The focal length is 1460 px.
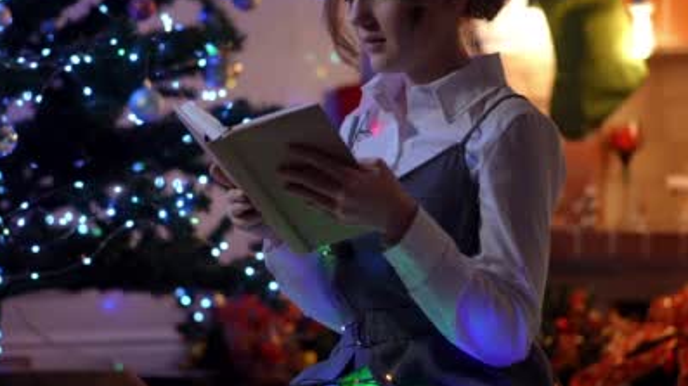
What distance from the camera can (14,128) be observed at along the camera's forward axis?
2.71 m

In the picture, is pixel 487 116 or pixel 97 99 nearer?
pixel 487 116

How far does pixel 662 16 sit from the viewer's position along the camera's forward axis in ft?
15.0

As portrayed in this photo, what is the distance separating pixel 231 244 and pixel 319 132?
3005mm

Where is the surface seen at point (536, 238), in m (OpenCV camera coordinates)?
(0.17, 0.04, 1.28)

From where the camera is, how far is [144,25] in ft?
13.2

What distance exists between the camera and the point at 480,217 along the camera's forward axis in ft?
4.33

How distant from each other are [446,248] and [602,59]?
9.98ft

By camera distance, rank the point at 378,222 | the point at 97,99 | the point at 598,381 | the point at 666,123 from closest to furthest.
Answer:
1. the point at 378,222
2. the point at 97,99
3. the point at 598,381
4. the point at 666,123

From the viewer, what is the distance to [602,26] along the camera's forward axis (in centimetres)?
414

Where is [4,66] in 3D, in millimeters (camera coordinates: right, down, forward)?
(-575, -214, 2482)

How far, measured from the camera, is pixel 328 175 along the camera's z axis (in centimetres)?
116

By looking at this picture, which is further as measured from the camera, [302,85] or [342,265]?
[302,85]

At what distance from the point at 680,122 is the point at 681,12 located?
0.37 m

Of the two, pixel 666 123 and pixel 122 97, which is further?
pixel 666 123

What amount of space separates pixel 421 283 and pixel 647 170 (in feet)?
11.9

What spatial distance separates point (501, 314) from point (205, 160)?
69.0 inches

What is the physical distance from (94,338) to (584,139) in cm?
162

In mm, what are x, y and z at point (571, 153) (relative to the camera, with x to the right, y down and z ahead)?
(717, -126, 4602)

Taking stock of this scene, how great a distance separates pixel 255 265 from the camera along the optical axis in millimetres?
2797

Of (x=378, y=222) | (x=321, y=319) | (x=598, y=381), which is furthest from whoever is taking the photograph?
(x=598, y=381)

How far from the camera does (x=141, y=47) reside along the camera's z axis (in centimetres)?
261

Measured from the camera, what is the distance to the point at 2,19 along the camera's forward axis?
2424 mm
